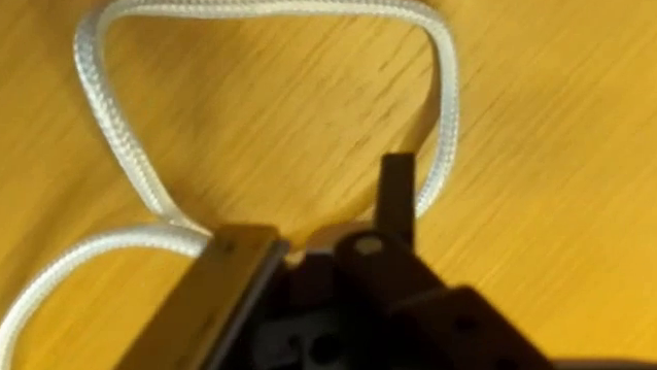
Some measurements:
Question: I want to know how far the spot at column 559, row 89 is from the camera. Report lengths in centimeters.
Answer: 23.7 centimeters.

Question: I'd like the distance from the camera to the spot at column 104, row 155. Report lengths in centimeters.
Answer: 21.1 centimeters.

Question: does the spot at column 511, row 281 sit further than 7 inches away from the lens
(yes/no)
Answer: Yes.

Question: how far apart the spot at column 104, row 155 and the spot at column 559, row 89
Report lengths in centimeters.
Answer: 13.8 centimeters.

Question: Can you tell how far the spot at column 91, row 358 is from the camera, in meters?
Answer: 0.240 meters.

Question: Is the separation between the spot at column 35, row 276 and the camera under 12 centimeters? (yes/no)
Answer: No.

